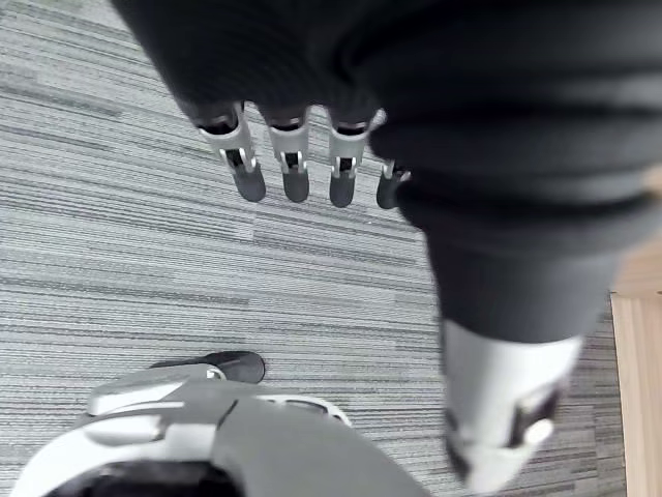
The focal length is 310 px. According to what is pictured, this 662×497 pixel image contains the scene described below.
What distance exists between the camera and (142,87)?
1.885ft

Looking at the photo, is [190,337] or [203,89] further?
[190,337]

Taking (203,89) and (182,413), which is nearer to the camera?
(203,89)

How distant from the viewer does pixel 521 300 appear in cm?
5.6

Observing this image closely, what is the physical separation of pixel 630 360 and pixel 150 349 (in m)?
1.183

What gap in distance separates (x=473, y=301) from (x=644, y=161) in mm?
33

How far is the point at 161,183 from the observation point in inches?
22.00

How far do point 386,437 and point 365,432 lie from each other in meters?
0.049

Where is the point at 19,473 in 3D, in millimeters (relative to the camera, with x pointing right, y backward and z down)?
(-449, -423, 305)

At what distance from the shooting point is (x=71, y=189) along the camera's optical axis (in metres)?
0.508

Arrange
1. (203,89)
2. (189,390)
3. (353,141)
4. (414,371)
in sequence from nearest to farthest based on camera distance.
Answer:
(203,89)
(189,390)
(353,141)
(414,371)

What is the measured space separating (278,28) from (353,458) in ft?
0.313

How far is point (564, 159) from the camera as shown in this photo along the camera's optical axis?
0.148 ft

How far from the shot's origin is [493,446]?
72 mm

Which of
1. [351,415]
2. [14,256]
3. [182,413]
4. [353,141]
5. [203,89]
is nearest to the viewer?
[203,89]

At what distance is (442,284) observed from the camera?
2.64 inches

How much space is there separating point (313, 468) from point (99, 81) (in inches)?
28.57

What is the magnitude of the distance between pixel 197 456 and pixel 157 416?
2.1cm

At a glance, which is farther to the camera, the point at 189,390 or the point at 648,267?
the point at 648,267

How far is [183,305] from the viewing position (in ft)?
1.762

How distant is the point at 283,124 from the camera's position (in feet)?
0.347

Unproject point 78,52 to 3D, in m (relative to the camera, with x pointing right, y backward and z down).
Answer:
(-0.460, -0.545, -0.359)

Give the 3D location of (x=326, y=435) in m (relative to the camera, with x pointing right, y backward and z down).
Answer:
(-0.004, -0.091, 0.052)
